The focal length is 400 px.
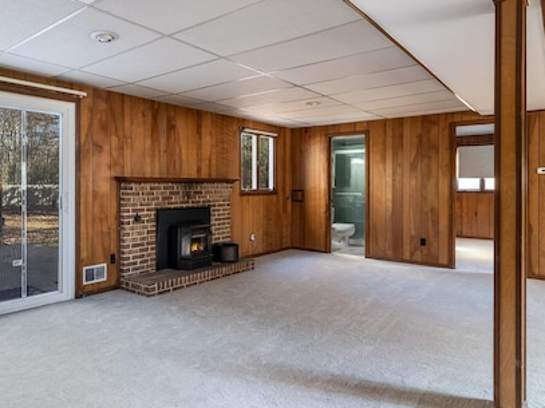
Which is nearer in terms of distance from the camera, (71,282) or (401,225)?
(71,282)

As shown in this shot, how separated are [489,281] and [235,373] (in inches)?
162

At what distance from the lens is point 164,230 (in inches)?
202

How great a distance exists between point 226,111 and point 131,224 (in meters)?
2.31

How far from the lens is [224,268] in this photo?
540 cm

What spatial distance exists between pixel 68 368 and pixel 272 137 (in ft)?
18.5

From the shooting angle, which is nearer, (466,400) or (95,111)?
(466,400)

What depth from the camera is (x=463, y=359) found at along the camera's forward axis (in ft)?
10.3

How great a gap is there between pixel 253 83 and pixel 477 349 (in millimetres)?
3132

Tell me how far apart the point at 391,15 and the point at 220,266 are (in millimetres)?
3764

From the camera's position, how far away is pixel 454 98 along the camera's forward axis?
17.6ft

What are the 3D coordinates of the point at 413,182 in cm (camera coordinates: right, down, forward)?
(218, -35, 679)

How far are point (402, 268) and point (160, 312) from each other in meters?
3.99

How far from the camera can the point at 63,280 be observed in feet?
13.4

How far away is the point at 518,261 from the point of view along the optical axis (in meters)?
2.34

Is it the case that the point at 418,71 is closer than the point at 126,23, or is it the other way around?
the point at 126,23

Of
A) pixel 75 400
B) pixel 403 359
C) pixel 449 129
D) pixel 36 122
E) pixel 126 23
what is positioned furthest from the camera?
pixel 449 129

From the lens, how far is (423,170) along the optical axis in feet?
22.0

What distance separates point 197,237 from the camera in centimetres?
536

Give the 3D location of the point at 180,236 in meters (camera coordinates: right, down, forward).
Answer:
(-1.23, 0.42, 5.14)

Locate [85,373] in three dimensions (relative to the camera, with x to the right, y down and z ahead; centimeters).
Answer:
(-124, 112, 250)

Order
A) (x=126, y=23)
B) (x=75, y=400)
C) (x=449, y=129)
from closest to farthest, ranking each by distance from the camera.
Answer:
(x=75, y=400)
(x=126, y=23)
(x=449, y=129)

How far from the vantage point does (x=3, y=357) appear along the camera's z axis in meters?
2.64
